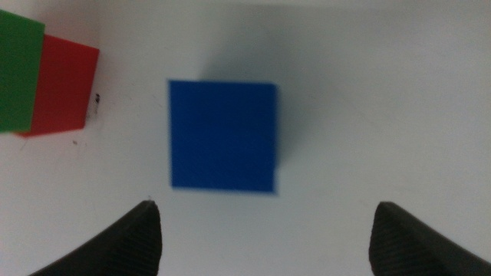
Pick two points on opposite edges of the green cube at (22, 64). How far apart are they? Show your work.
Actual span ≈ 5.0 cm
Endpoints: (22, 17), (22, 130)
Span in the image = 130 − 17 = 113 px
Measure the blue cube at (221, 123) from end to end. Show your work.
Actual span ≈ 5.0 cm
Endpoints: (220, 189), (223, 82)
Span in the image = √((223 − 220)² + (189 − 82)²) = 107 px
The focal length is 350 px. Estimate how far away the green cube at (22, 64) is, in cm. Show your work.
Depth = focal length × actual span ÷ span in the image = 350 × 5.0 ÷ 113 = 15.5 cm
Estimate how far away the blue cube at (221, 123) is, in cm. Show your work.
Depth = focal length × actual span ÷ span in the image = 350 × 5.0 ÷ 107 = 16.4 cm
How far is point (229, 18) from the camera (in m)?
0.207
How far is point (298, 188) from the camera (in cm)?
21.1
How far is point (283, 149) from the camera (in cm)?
21.0
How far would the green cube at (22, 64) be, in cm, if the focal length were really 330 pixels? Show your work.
Depth = focal length × actual span ÷ span in the image = 330 × 5.0 ÷ 113 = 14.6 cm
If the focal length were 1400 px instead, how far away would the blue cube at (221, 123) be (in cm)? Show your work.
Depth = focal length × actual span ÷ span in the image = 1400 × 5.0 ÷ 107 = 65.4 cm
